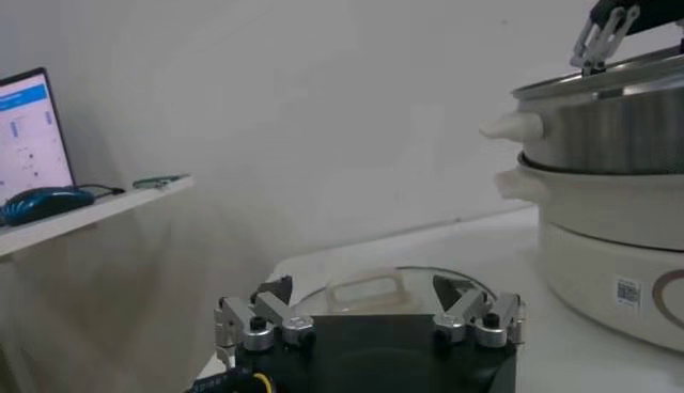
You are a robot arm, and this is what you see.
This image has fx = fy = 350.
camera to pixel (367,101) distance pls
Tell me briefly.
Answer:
About 645mm.
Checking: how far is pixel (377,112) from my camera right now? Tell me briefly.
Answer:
Looks like 646mm.
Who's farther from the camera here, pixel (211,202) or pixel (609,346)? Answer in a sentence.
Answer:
That's pixel (211,202).
